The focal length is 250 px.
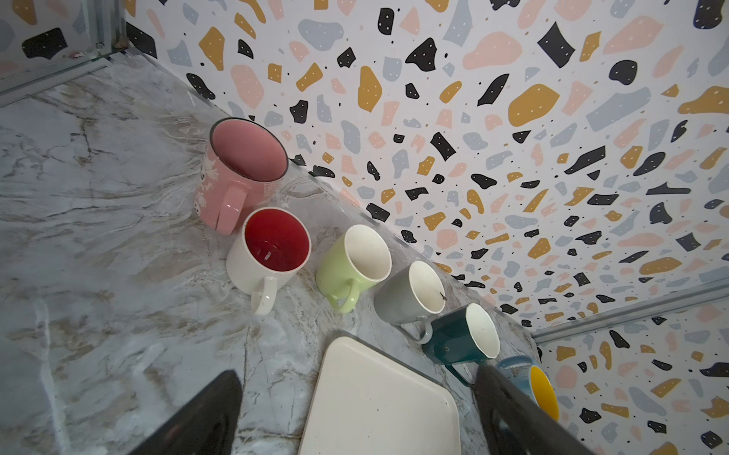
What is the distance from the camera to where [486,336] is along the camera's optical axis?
44.4 centimetres

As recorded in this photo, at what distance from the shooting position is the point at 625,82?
1.185 ft

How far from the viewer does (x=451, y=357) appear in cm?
42.7

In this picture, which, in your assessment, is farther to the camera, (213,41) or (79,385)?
(213,41)

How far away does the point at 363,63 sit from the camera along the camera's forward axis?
38.9cm

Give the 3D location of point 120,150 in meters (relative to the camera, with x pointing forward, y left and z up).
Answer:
(0.321, 0.300, 0.101)

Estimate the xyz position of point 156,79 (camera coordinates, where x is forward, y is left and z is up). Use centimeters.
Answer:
(39.9, 31.8, 23.0)

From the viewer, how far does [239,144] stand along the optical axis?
312 mm

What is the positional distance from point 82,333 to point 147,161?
20.4 centimetres

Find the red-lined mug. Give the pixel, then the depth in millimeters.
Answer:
(276, 240), 362 millimeters

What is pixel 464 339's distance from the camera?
0.398 meters

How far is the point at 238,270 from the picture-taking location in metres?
0.297

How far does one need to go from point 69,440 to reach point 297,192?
14.45 inches

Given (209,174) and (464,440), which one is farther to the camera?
(464,440)

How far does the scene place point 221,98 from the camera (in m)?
0.457

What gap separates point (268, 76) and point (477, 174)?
0.407 m

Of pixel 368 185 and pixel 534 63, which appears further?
pixel 368 185

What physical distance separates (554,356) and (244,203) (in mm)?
934
